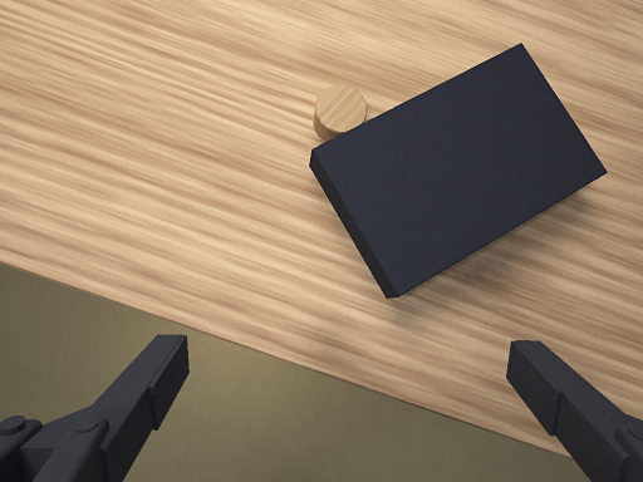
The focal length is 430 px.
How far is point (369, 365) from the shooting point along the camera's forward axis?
32.3cm

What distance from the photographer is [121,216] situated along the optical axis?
0.324 metres

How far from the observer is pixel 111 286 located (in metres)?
0.315

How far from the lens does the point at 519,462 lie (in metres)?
1.148

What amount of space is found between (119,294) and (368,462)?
1.000 meters

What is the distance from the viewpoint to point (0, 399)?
105.8cm

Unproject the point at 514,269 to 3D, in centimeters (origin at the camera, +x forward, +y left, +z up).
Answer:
(34.6, -15.6, -2.3)

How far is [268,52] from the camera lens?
358mm

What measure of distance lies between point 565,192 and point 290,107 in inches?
8.81

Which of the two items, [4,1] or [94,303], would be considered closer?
[4,1]

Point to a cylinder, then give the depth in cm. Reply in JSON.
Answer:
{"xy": [338, 111], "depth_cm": 32.7}

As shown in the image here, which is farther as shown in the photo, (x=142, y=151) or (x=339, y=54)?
(x=339, y=54)

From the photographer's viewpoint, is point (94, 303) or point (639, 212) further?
point (94, 303)

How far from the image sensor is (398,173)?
31.2 cm

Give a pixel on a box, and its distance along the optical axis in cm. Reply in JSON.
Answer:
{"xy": [453, 168], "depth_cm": 31.6}

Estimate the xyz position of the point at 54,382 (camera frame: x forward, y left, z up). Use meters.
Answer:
(1.076, 0.672, -0.356)

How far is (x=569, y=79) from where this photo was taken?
38.1cm

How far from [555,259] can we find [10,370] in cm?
124.9

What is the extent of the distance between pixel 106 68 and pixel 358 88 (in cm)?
20.5
